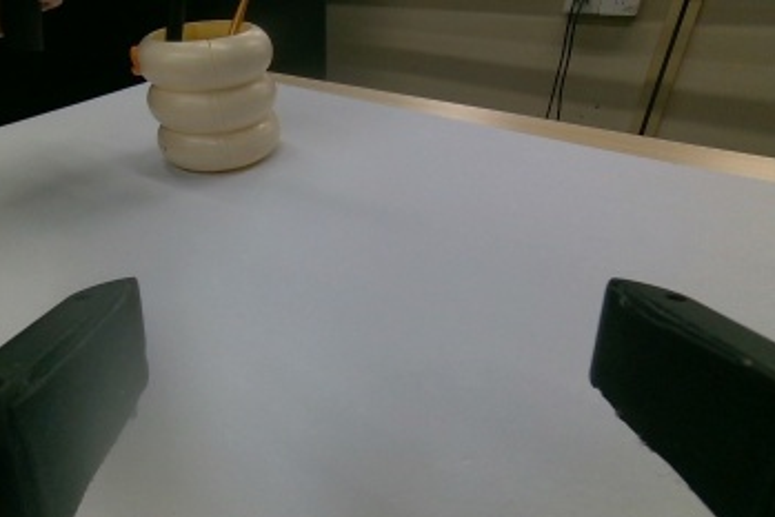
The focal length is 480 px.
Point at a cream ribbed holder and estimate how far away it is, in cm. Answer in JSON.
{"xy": [214, 89], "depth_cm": 34.7}
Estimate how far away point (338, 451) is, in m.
0.181
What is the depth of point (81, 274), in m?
0.284
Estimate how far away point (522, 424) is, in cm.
18.4
